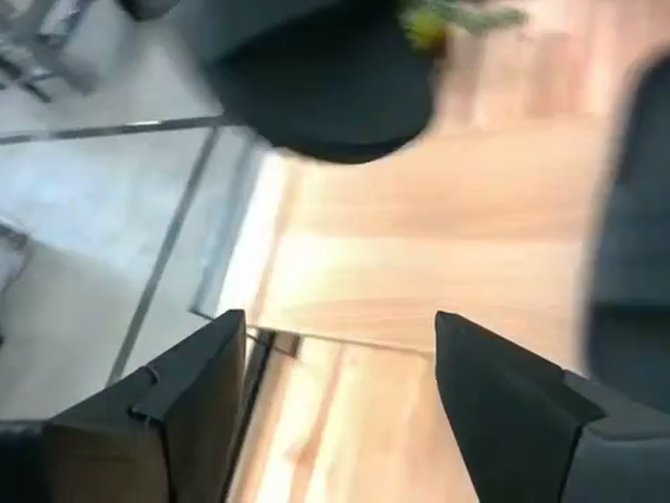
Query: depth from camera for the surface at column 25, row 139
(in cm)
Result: 307.9 centimeters.
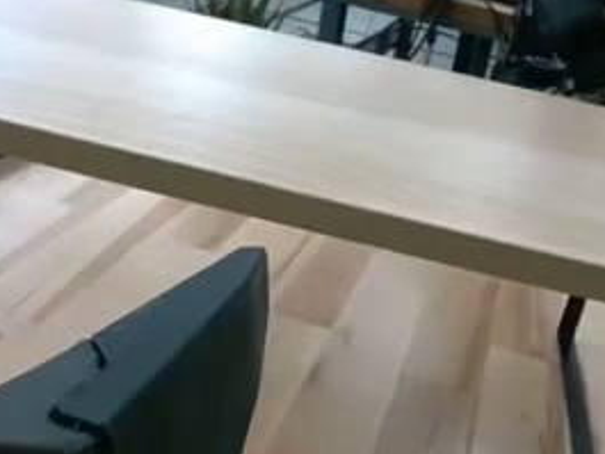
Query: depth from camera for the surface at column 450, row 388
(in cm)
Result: 39.4 centimeters.
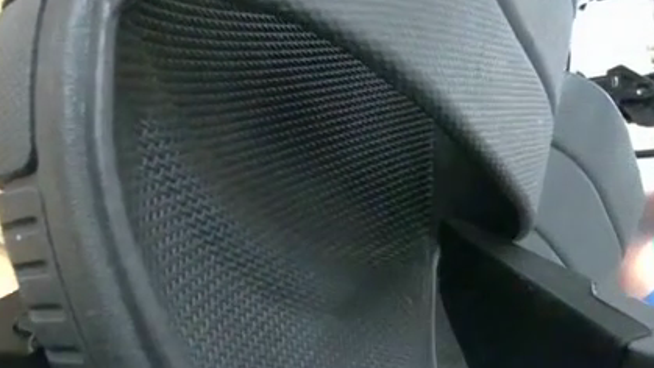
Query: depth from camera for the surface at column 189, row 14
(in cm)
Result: 6.8 centimeters.
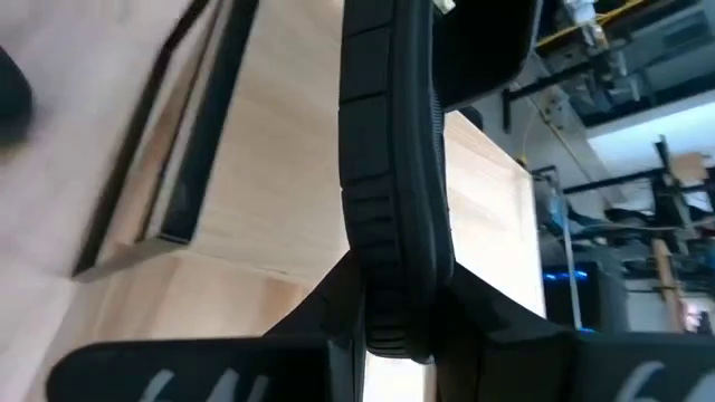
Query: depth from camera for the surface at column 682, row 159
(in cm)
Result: 254.1 centimeters.
